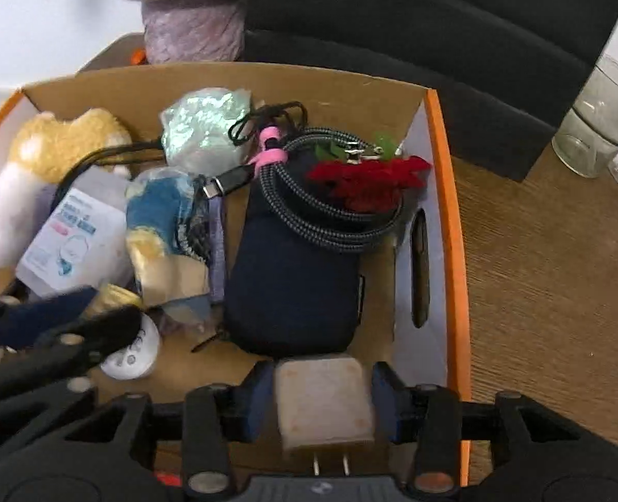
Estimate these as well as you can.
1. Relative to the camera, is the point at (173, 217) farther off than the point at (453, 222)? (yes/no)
yes
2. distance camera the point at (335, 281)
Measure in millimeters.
197 millimetres
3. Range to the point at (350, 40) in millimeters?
254 millimetres
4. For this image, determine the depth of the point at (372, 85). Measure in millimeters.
226 millimetres
